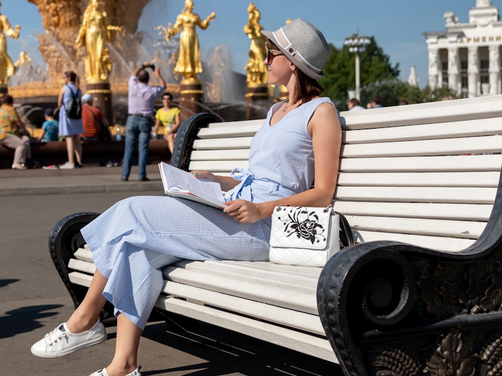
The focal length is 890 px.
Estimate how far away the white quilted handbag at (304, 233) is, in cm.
344.3
